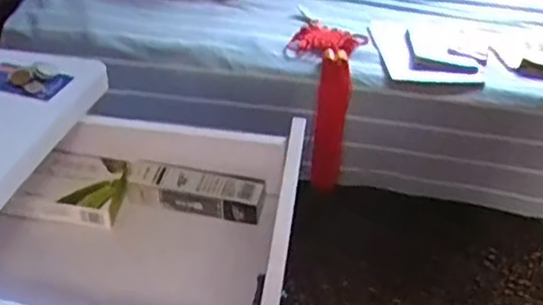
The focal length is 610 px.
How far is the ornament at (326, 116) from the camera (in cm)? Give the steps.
Edges: (347, 31), (315, 187)
Real size ≈ 34.4 cm
Size in the image = √((347 − 315)² + (187 − 31)²) = 159 px
Distance from the camera = focal length × real size ÷ size in the image = 610 × 34.4 ÷ 159 = 132.0 cm
